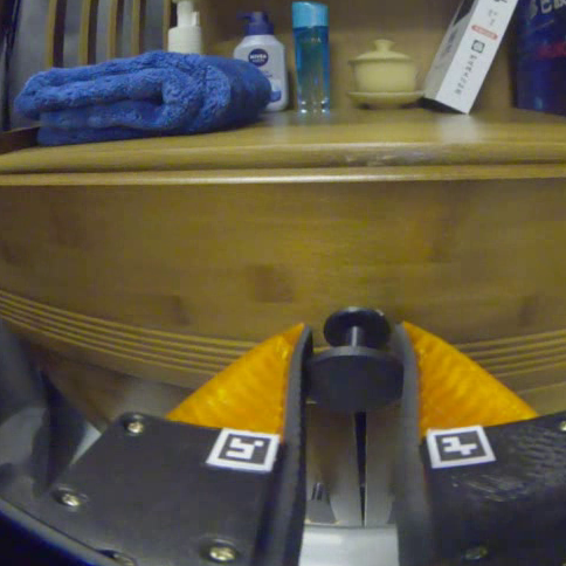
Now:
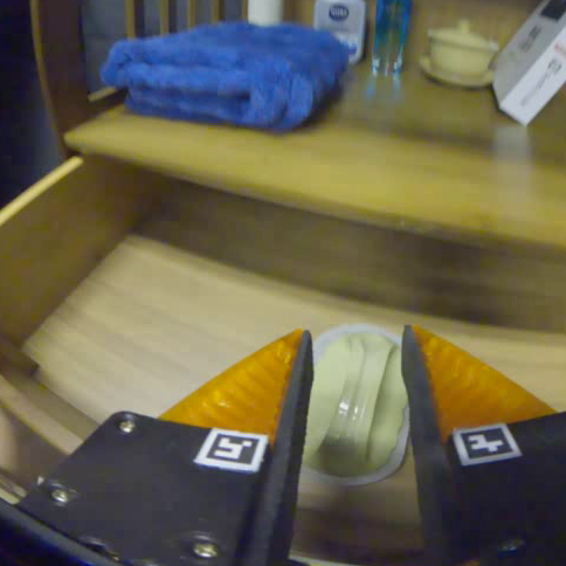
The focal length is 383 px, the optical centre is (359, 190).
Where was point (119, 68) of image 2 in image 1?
[31, 95]
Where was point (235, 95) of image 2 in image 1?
[147, 94]
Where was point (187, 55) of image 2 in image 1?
[99, 69]
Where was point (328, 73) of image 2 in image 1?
[246, 79]
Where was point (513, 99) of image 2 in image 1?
[447, 90]
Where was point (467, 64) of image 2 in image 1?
[393, 80]
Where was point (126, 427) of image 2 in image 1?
on the gripper
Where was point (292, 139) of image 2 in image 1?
[212, 135]
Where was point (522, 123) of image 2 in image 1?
[462, 111]
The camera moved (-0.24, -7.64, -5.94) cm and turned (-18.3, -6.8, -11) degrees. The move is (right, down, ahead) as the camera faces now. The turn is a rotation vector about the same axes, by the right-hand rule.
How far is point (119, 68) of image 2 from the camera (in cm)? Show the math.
Same point in image 1: (31, 95)
Lens distortion: too large to triangulate
Depth ≈ 24.1 cm
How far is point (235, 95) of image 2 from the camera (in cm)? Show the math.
Same point in image 1: (147, 94)
Lens distortion: too large to triangulate
Depth ≈ 23.7 cm
